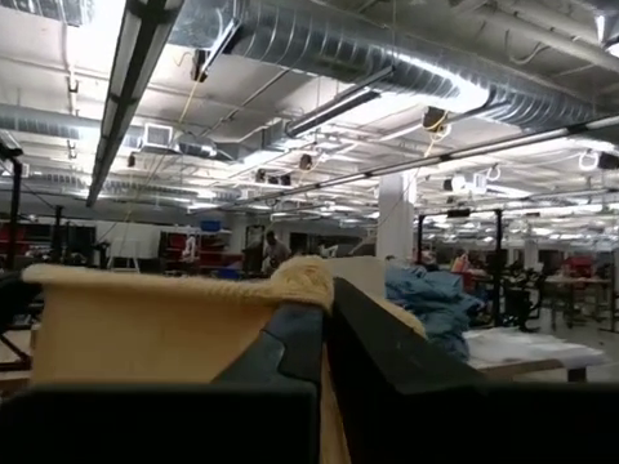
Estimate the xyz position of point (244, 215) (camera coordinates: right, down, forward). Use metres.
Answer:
(-0.886, -0.218, 5.607)

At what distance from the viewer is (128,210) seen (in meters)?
5.161

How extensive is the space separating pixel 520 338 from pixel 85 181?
4911 mm

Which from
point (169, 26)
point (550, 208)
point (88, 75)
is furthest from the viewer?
point (550, 208)

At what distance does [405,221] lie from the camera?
5.300 metres

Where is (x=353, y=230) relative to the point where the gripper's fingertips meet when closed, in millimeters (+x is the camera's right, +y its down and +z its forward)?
(605, -46, 5776)

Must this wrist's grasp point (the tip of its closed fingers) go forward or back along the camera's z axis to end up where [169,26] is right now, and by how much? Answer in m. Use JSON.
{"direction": "forward", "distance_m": 1.618}

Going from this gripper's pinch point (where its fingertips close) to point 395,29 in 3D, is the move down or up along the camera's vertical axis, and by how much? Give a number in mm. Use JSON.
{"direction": "up", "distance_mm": 1397}

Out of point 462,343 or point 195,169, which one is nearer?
point 462,343

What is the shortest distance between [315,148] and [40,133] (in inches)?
125.28

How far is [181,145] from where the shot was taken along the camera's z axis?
16.879 feet

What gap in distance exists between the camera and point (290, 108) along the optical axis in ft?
15.065

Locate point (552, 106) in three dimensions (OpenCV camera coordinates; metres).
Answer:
(2.074, -1.077, 3.705)

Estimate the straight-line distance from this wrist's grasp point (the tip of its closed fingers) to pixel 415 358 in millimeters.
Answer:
46

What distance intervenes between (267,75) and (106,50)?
139.8cm

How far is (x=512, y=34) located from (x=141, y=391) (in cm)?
397.3

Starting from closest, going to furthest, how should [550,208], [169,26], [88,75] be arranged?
[169,26] → [88,75] → [550,208]

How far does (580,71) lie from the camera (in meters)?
3.795

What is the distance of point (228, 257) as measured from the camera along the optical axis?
17.965ft

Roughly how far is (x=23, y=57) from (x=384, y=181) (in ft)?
13.377

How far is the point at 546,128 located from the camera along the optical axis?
399.6 cm

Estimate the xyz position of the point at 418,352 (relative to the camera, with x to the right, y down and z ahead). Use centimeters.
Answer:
(1.7, 1.9, 6.8)

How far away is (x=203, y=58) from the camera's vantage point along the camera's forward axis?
306.8cm

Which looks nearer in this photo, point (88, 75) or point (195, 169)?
point (88, 75)

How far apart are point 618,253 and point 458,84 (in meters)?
3.176

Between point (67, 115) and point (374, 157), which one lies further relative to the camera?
point (374, 157)

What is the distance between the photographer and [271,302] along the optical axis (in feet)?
0.314
